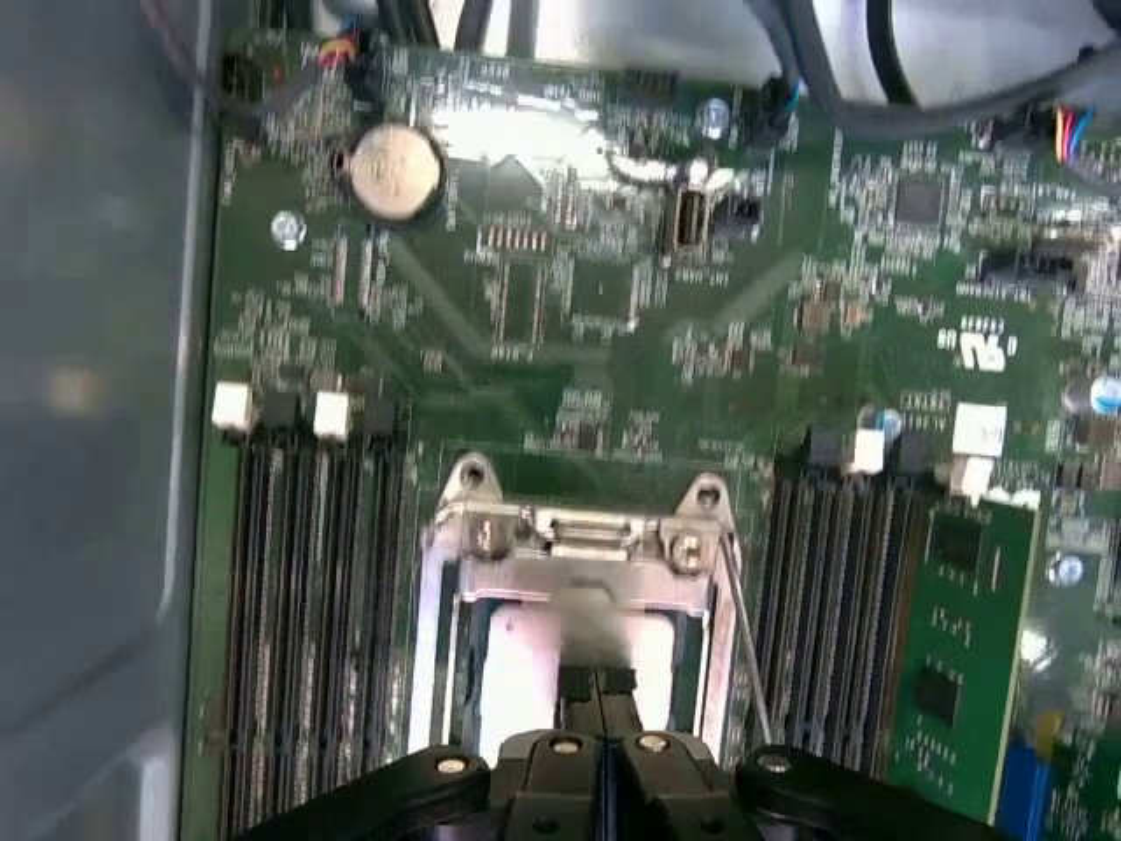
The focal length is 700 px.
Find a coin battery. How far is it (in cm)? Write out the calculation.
Pixel: (394, 170)
Edge pixels: (361, 137), (429, 206)
Span in pixels = √((429 - 361)² + (206 - 137)²) = 97 px
Actual span ≈ 2.1 cm
Distance from the camera = focal length × actual span / span in pixels = 700 × 2.1 / 97 = 15.2 cm
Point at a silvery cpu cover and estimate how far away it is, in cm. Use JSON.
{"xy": [578, 542], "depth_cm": 15.9}
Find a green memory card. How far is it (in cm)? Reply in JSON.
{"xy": [955, 650], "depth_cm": 15.0}
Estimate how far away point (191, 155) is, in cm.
14.8
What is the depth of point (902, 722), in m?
0.16
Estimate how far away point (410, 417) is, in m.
0.16
